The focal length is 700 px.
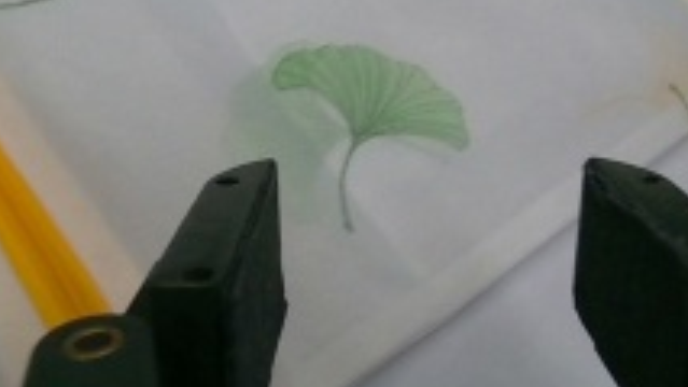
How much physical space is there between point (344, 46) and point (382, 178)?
0.044 m

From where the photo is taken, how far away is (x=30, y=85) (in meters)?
0.172

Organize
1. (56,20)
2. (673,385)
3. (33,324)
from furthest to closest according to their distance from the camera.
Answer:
(56,20), (33,324), (673,385)

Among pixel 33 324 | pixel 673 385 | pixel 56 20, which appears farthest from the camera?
pixel 56 20

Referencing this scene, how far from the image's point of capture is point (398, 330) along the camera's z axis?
17.1 cm

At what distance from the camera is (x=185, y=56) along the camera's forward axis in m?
0.188

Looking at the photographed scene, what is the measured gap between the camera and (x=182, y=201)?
170 mm

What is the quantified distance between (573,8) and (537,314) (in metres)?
0.114

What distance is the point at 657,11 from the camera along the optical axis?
0.250 metres

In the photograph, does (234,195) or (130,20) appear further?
(130,20)

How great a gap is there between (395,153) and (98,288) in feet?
0.274

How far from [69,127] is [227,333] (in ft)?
0.376

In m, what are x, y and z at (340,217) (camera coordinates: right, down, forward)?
(-0.001, 0.006, 0.180)

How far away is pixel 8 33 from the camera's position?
0.177 meters

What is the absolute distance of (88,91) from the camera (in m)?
0.176

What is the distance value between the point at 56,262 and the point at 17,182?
22 millimetres

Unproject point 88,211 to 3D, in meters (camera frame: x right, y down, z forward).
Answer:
(-0.058, 0.004, 0.163)

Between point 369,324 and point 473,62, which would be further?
point 473,62

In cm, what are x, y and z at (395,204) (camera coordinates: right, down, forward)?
(1.4, 0.3, 18.6)

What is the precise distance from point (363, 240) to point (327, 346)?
1.14 inches

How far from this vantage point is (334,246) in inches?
6.93

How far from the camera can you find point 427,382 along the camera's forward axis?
0.167m

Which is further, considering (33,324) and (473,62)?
(473,62)
